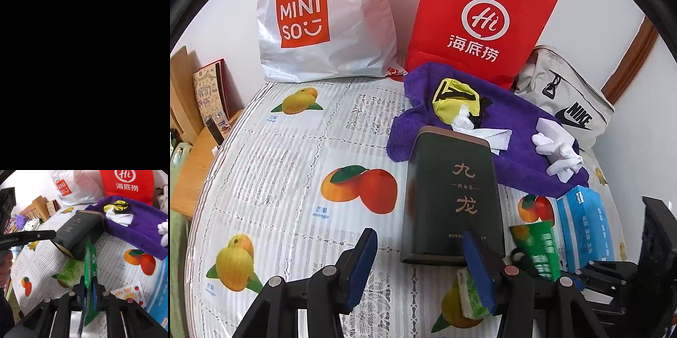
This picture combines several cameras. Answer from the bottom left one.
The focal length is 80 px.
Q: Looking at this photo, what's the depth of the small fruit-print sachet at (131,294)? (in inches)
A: 4.4 in
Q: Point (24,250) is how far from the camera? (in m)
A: 0.306 m
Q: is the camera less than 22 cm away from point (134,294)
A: Yep
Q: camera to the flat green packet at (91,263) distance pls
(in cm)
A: 11.7 cm
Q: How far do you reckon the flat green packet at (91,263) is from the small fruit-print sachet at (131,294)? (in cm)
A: 9.5 cm
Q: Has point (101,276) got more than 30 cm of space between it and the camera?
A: Nope
